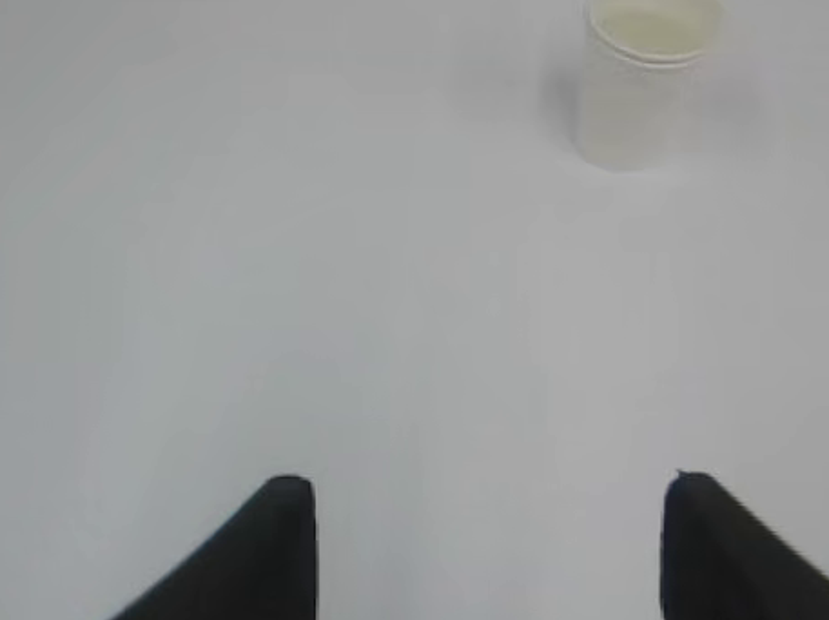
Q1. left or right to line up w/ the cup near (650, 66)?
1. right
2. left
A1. 1

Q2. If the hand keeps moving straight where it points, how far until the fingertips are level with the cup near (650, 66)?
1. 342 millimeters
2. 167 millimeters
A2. 1

